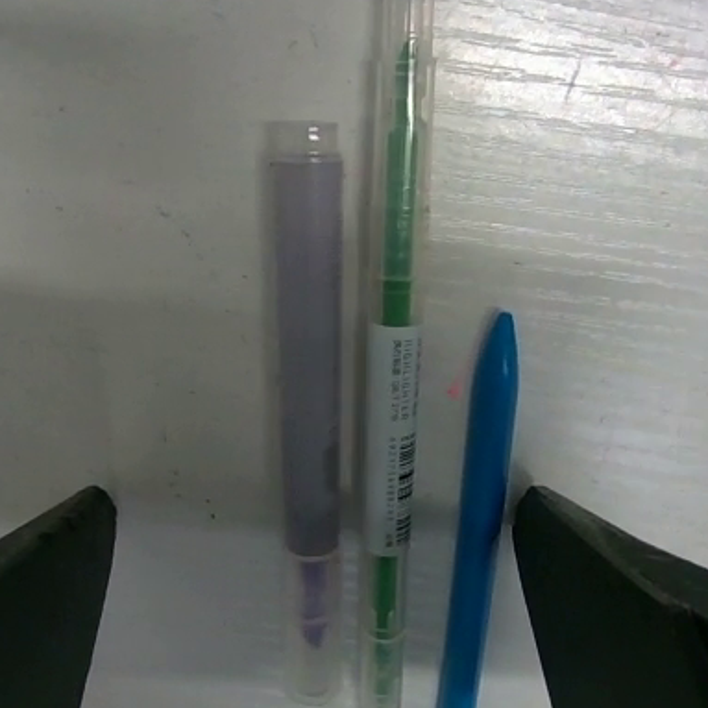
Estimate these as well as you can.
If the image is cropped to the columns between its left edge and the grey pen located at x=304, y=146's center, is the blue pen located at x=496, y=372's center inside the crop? no
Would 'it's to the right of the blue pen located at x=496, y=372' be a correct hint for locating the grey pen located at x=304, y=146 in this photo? no
